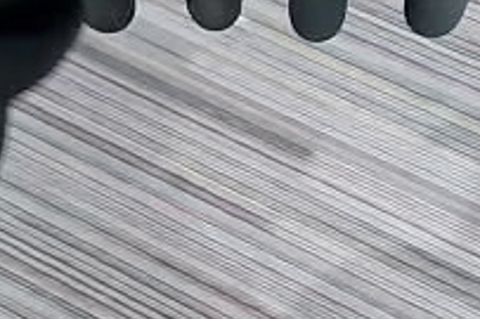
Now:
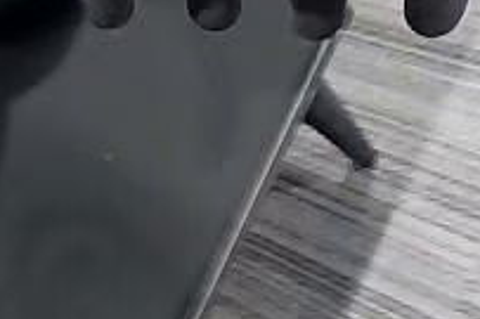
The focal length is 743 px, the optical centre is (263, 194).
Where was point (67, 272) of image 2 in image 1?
out of view
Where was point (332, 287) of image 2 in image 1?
out of view
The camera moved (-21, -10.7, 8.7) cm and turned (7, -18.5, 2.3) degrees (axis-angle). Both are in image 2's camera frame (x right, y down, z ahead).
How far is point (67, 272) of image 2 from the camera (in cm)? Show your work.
In image 1: out of view, so can't triangulate
Depth ≈ 34.6 cm
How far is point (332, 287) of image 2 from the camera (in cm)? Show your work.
In image 1: out of view, so can't triangulate
Depth ≈ 66.6 cm
